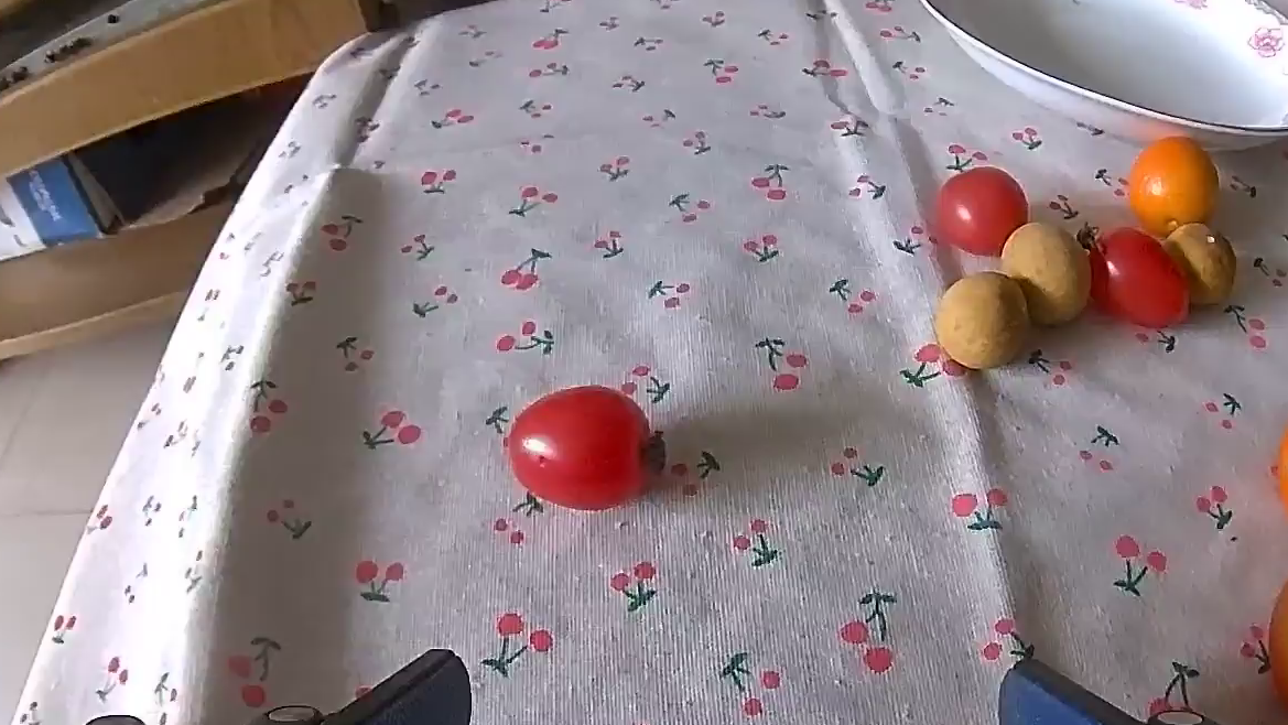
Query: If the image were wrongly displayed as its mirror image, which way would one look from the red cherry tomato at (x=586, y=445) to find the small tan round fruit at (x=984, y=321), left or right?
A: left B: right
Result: A
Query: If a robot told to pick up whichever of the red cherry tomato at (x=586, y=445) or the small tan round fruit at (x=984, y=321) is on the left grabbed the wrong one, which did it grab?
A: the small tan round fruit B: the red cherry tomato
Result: A
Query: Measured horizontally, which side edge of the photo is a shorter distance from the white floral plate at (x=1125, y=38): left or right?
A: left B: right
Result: B
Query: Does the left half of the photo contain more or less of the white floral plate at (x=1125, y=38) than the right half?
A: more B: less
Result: B
